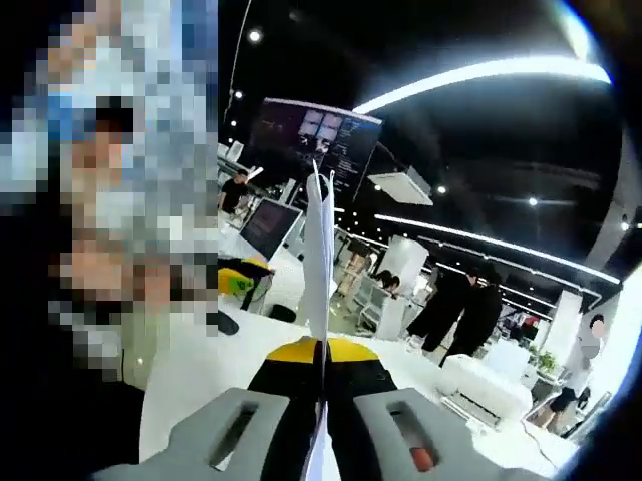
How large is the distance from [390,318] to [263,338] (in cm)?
137.9

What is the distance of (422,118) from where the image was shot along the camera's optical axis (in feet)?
6.508

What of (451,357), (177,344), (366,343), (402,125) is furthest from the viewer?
(402,125)

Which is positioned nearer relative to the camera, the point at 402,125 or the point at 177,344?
the point at 177,344

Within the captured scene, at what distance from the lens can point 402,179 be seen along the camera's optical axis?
294.3 cm

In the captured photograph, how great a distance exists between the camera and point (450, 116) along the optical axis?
1.703m

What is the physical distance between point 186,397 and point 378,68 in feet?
8.394

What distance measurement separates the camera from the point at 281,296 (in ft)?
6.852

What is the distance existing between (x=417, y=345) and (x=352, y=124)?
1107 millimetres

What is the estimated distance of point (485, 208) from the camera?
2798 mm

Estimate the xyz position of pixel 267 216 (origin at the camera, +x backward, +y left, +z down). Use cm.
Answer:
(-91.1, 24.1, -12.1)

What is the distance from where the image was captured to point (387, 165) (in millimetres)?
3243

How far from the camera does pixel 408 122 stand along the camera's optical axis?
218.1 centimetres

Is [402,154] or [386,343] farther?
[402,154]

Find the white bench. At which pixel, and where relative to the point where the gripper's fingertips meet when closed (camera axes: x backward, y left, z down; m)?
(211, 371), offset (-0.185, 0.224, 0.190)

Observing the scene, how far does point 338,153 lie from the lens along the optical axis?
0.779 m

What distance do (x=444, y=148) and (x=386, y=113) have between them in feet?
2.940

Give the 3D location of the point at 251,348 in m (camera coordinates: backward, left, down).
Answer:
(-0.466, 0.177, 0.262)
